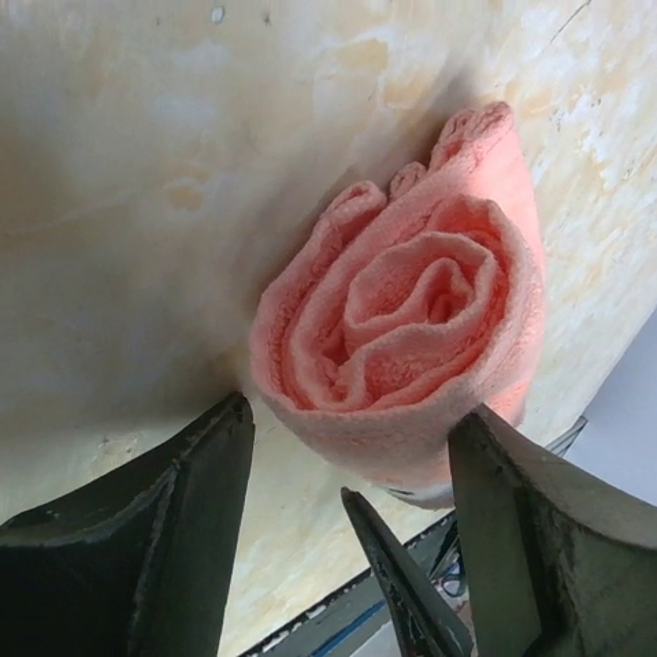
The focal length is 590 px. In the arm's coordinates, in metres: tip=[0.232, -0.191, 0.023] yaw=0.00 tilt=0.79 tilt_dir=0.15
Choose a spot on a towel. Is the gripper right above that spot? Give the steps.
Towel: at (397, 329)
Going straight down, the gripper lands at: (345, 405)
Gap right in the picture ~ 0.005 m
Gap up in the picture ~ 0.030 m
Picture right, in the arm's axes = (cos(yaw), sin(yaw)) = (cos(0.00), sin(0.00)) = (1.000, 0.000)
Picture up, in the arm's axes = (-sin(yaw), cos(yaw)) = (0.000, 1.000)
Move = gap right * picture right + gap up * picture up = 0.005 * (1.000, 0.000) + 0.030 * (0.000, 1.000) = (0.005, 0.030) m
New position = tip + move = (0.232, -0.191) + (0.005, 0.030) = (0.237, -0.161) m
Distance to move = sqrt(0.005**2 + 0.030**2) = 0.030 m
Lined up (within 0.02 m)? 0.030 >= 0.02, so no
